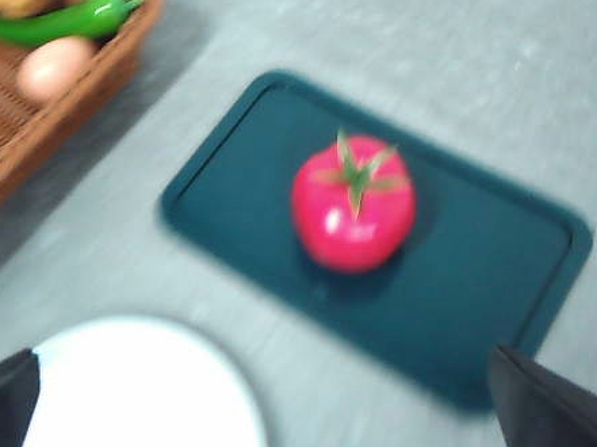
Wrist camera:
Operator: How long is the tray near column 483, row 272 physically?
Robot: Around 26.4 centimetres, longest side.
Operator: Confirm or deny: the tomato is wider than 10 centimetres. Return a boolean.
Robot: false
Operator: The tray near column 483, row 272 from the tomato near column 354, row 195, distance?
Robot: 11.4 centimetres or so.
